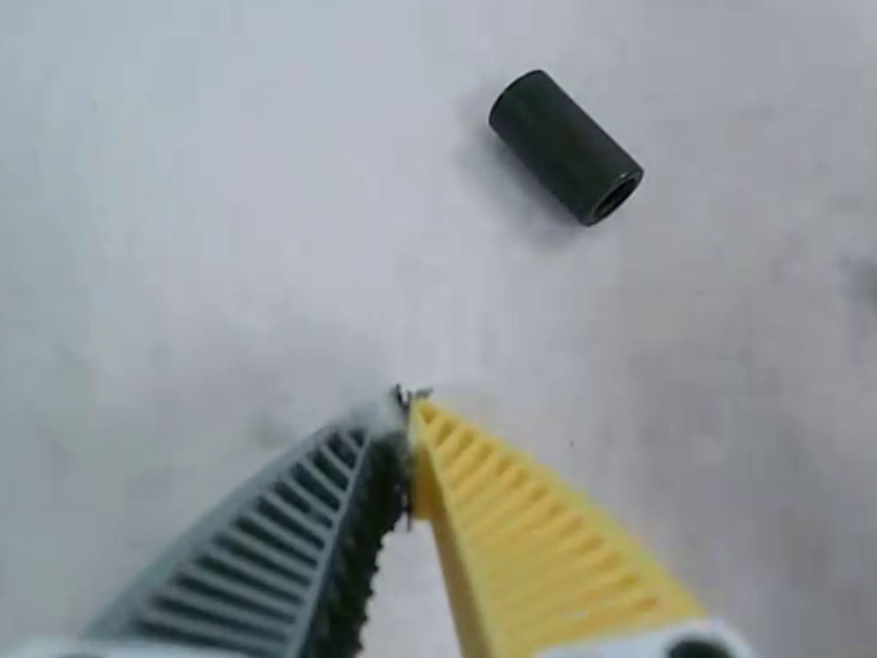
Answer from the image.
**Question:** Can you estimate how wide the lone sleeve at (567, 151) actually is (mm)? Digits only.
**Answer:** 18

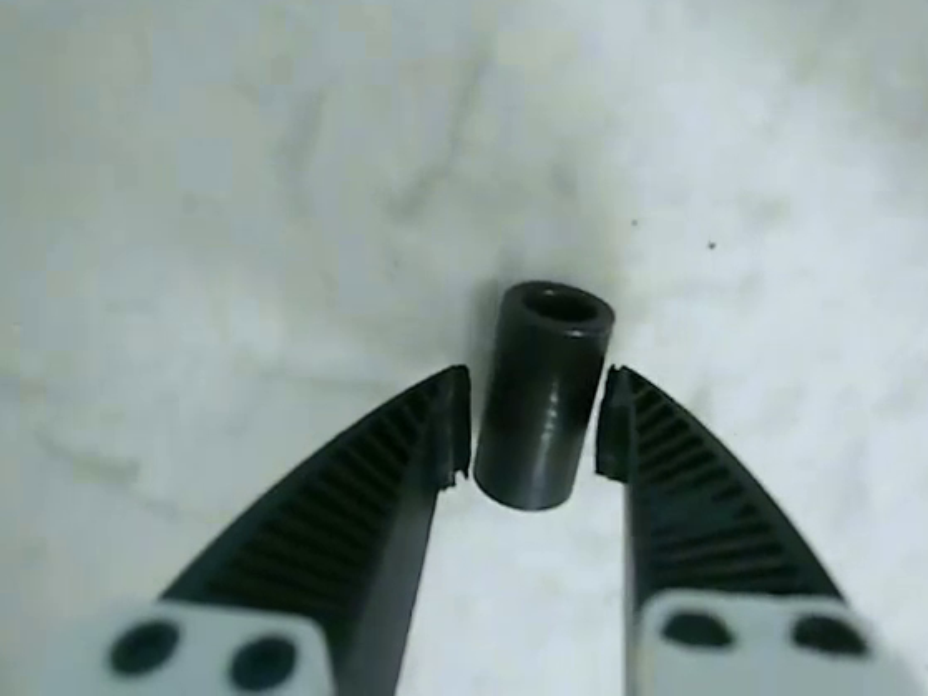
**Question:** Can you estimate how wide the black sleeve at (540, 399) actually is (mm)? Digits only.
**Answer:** 18

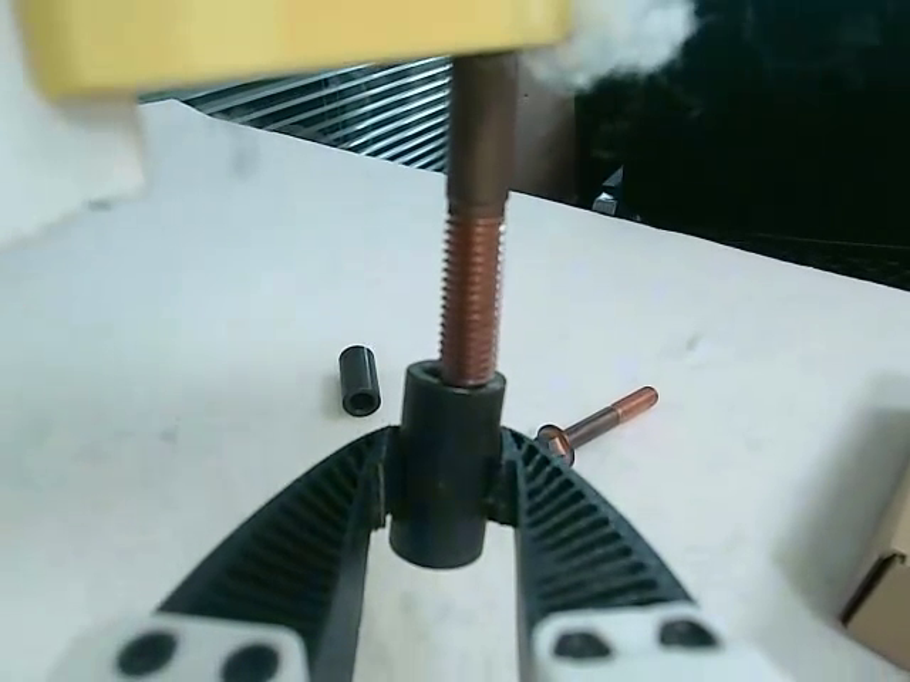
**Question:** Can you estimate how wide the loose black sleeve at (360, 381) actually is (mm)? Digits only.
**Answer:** 18

